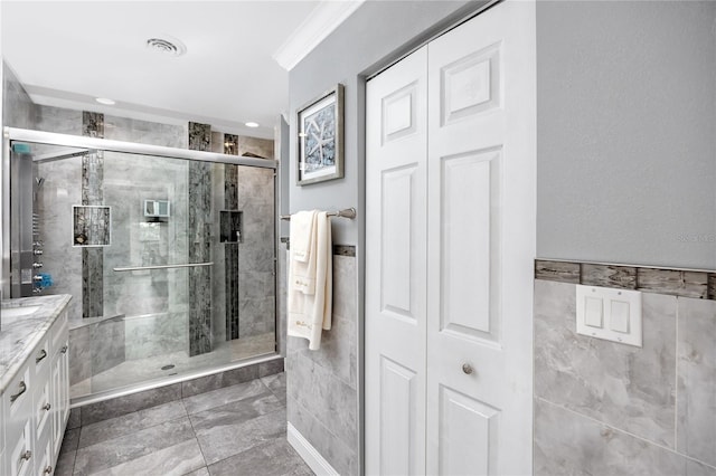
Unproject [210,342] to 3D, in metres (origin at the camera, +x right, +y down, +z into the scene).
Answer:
(-1.27, 0.91, 3.11)

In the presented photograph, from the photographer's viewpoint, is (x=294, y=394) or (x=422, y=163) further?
(x=294, y=394)

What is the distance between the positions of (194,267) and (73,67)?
1.59 metres

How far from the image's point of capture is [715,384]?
2.17 ft

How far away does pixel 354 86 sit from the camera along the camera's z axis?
1614 mm

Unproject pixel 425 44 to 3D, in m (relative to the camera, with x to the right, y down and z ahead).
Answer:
(0.25, -0.71, 1.31)

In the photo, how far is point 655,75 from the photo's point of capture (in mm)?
734

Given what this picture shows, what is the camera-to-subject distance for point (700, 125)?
674 mm

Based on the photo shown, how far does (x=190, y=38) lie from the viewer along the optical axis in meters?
1.99

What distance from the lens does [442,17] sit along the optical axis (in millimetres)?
1186

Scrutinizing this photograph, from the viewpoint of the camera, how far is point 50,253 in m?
2.43

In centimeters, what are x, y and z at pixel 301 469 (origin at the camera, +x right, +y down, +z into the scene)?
(-31, 125, 194)

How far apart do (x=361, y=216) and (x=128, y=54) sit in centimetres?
180

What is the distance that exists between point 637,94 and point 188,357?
128 inches

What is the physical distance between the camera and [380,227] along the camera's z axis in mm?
1536

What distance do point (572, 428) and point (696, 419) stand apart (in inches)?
10.0

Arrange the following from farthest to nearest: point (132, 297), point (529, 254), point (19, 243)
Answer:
point (132, 297)
point (19, 243)
point (529, 254)

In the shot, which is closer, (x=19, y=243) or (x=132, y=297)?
(x=19, y=243)

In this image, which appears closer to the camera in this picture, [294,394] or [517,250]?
[517,250]

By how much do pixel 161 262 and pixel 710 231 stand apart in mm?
3153

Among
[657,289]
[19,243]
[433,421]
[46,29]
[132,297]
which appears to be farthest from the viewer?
[132,297]

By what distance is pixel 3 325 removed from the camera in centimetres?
167

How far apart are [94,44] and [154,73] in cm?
41
